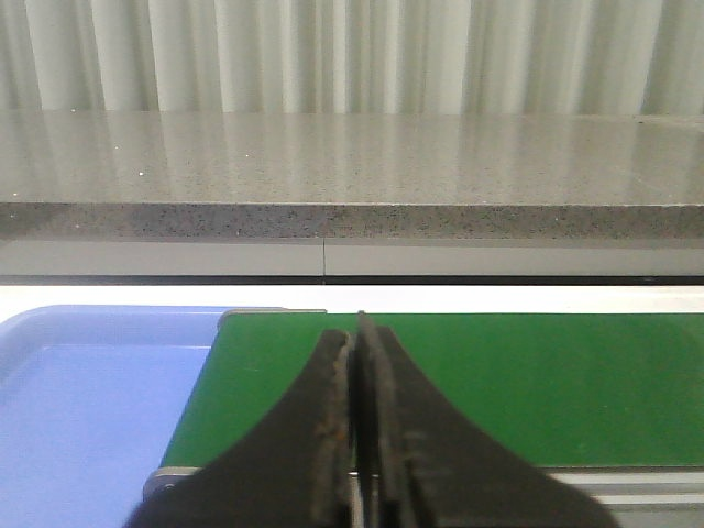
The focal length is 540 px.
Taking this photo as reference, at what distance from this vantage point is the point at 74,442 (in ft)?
1.21

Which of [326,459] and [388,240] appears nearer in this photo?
[326,459]

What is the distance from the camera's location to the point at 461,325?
38.7cm

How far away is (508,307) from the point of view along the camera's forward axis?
21.22 inches

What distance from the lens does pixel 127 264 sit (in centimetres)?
59.7

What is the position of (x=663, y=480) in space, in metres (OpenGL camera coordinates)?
(0.153, -0.118, -0.267)

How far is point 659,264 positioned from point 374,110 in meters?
0.62

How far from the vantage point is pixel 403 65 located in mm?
1024

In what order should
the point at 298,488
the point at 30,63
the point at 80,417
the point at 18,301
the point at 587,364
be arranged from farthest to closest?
the point at 30,63 > the point at 18,301 > the point at 80,417 > the point at 587,364 > the point at 298,488

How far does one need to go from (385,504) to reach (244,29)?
1.04 meters

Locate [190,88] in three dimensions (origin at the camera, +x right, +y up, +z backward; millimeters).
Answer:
(-312, 290, -1042)

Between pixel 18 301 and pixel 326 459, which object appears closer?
pixel 326 459

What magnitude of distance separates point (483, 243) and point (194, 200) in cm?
31.3

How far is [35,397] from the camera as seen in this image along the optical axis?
0.41 meters

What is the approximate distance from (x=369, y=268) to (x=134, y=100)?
71.5cm

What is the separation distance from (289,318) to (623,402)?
0.22m

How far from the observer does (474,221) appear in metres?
0.57

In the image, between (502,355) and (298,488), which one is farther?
(502,355)

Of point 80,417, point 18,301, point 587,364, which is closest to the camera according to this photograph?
point 587,364

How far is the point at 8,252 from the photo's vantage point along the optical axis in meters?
0.59

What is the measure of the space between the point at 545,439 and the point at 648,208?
370 millimetres

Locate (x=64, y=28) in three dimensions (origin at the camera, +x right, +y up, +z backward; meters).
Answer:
(-0.535, 0.392, -1.008)

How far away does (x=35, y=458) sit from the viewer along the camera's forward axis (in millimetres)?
357
